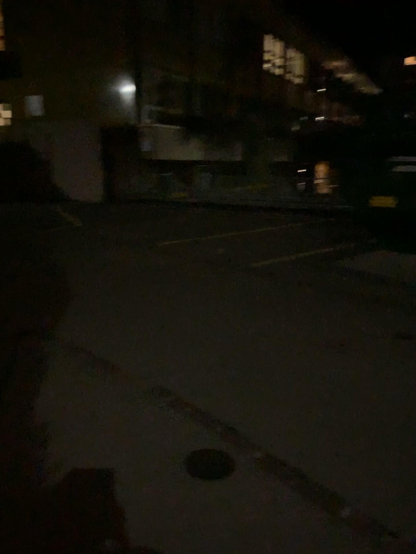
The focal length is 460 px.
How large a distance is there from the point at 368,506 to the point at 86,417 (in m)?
1.65

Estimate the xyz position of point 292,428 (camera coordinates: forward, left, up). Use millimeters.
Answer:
(2822, -521, -963)

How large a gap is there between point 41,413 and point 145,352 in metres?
1.18

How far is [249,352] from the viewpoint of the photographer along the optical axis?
13.1ft

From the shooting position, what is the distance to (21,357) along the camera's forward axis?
380cm

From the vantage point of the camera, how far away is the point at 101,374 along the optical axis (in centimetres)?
348

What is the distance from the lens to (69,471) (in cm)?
232

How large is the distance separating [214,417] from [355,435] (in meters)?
0.86

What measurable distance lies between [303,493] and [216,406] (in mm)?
907

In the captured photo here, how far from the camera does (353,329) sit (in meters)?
4.68

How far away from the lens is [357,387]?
11.1 ft

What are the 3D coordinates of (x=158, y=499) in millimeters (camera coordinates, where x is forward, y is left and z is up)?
(2166, 229, -1075)

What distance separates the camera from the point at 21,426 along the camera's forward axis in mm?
2742

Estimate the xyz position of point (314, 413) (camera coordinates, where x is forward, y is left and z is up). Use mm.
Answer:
(3006, -696, -928)

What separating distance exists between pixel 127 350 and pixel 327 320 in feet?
7.21

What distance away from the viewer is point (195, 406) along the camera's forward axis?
3.04m

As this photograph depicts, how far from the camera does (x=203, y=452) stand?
8.40ft
